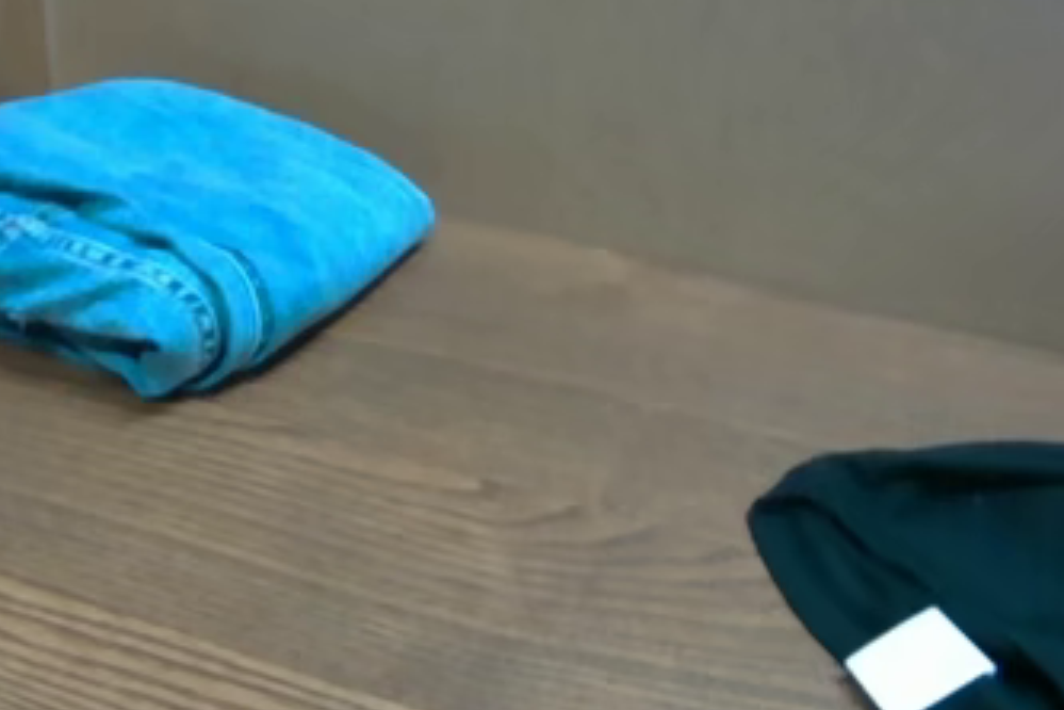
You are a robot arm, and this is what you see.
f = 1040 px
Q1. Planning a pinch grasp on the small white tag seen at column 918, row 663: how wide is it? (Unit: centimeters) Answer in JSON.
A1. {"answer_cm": 2.6}

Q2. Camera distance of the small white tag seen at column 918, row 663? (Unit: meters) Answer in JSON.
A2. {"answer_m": 0.336}

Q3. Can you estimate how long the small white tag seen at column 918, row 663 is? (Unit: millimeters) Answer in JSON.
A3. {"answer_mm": 37}

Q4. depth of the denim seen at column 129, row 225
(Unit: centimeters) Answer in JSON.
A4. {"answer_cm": 42.5}

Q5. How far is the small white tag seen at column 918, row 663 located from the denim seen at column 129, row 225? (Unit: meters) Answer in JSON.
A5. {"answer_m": 0.336}

